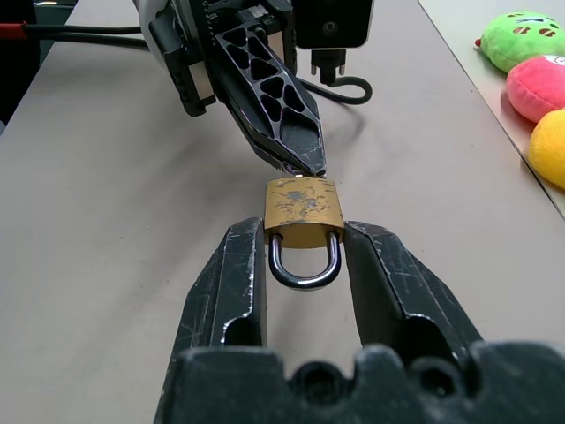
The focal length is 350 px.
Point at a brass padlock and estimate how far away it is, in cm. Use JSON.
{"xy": [303, 209], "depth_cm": 9.8}
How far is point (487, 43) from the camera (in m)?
0.362
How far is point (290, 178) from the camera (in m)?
0.111
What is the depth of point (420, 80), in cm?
32.6
